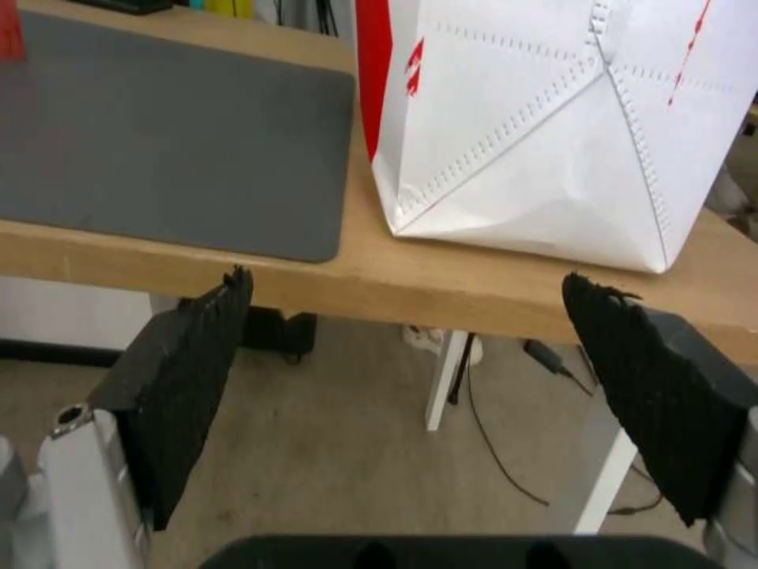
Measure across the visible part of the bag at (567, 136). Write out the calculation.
Actual size ≈ 22.1 cm
Edge pixels: (365, 136), (733, 136)
Apparent size = 733 − 365 = 368 px
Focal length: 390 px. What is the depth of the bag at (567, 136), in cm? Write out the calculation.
Depth = focal length × actual size / apparent size = 390 × 22.1 / 368 = 23.4 cm
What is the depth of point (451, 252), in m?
0.25
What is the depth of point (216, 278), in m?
0.21
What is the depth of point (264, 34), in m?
0.66
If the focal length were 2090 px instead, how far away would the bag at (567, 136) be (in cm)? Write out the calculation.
Depth = focal length × actual size / apparent size = 2090 × 22.1 / 368 = 125.5 cm
